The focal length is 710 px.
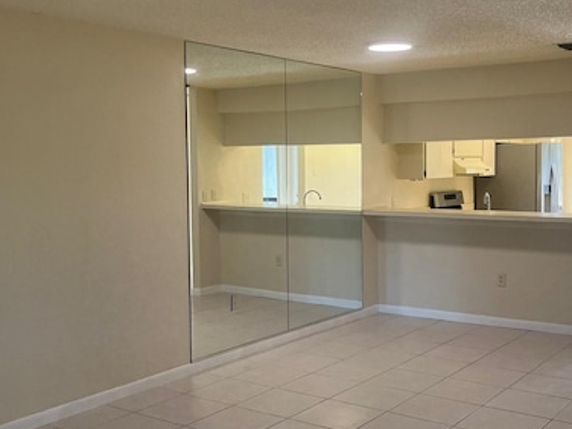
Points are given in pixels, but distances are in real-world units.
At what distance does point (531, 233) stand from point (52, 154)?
12.4 ft

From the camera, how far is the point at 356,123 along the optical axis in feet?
20.0

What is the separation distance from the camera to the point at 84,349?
13.1ft

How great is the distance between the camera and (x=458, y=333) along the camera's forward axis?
223 inches

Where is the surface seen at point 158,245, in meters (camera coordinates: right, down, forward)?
(-0.79, 0.19, 4.42)

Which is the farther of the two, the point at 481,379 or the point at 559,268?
the point at 559,268

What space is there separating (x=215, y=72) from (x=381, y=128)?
216cm

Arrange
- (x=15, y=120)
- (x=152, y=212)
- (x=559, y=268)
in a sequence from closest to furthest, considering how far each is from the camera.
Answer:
(x=15, y=120)
(x=152, y=212)
(x=559, y=268)

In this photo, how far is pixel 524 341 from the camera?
5.38 meters

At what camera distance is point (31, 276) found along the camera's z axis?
146 inches

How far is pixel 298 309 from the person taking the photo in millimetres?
5695

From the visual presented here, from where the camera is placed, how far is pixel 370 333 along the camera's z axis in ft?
18.8

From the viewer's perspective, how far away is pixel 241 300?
5.13 metres

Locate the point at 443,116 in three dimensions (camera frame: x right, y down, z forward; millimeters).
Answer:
(1377, -858, 6111)

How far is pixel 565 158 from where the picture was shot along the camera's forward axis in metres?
8.30

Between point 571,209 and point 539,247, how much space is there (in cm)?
311

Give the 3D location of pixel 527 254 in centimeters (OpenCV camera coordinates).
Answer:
(197, 33, 570)

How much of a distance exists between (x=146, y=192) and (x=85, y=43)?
0.94m

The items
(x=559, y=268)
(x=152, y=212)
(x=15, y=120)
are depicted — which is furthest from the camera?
(x=559, y=268)

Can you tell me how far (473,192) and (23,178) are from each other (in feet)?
18.0

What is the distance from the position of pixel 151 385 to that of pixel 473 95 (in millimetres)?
3445

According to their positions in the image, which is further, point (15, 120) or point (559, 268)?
point (559, 268)
